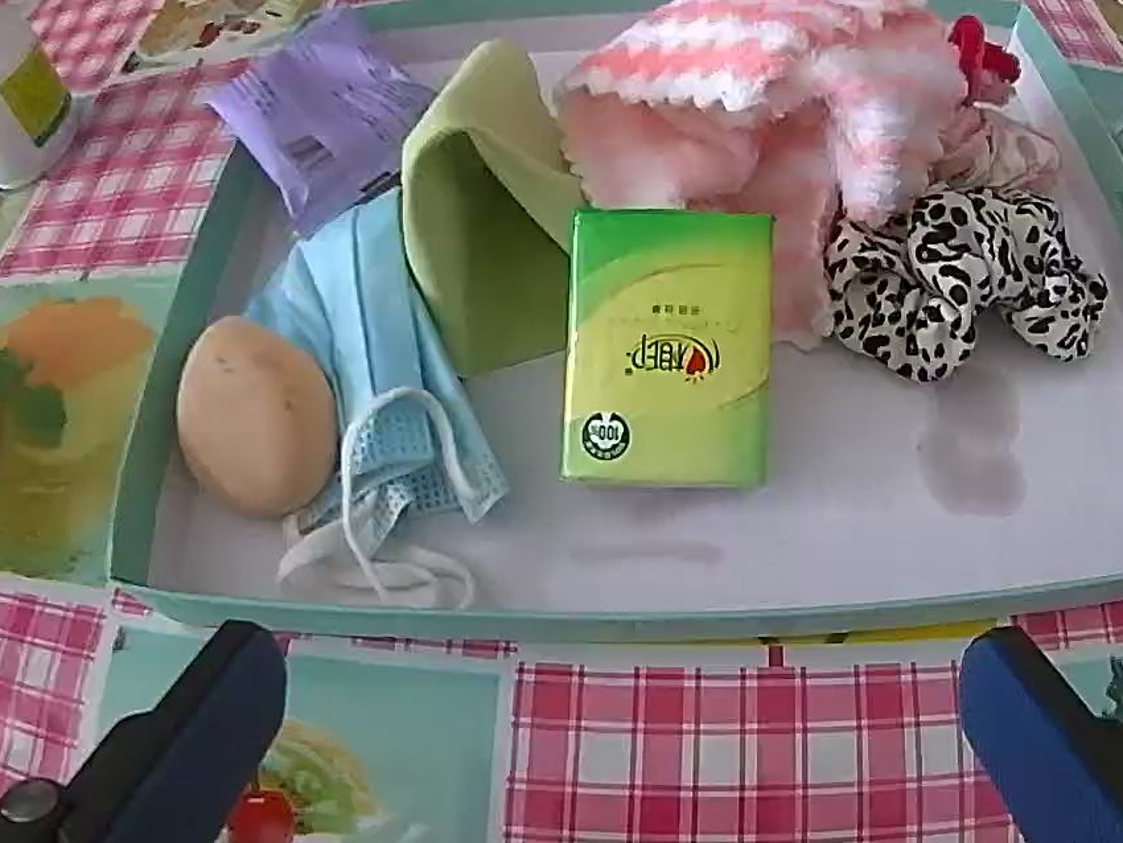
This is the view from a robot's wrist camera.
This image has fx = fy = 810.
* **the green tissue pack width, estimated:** 45 mm.
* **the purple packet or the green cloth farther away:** The purple packet.
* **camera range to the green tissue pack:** 179 mm.
